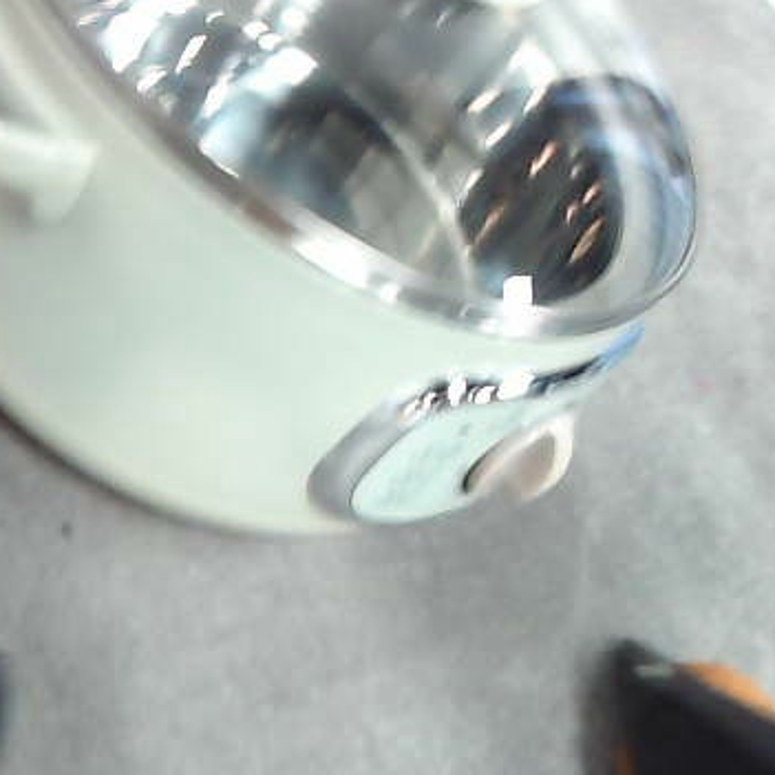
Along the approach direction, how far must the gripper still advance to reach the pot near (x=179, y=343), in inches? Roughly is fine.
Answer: 5
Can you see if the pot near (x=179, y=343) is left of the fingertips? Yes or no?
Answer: yes
